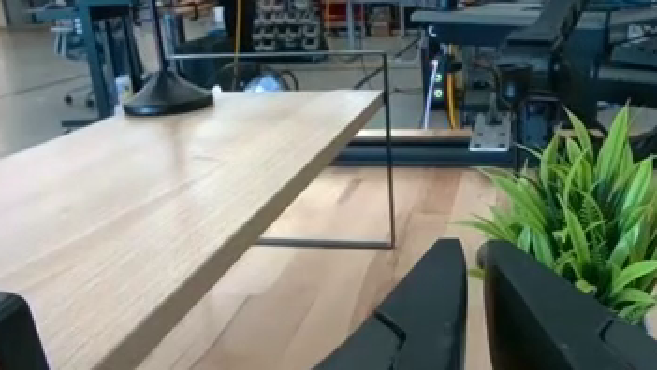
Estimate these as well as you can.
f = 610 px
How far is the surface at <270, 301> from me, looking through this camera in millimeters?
495
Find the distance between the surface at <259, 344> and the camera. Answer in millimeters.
443
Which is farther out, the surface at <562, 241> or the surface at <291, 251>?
surface at <291, 251>
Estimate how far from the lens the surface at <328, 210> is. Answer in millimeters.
647
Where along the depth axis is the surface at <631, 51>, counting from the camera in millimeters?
880
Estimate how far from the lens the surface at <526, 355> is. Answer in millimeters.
77
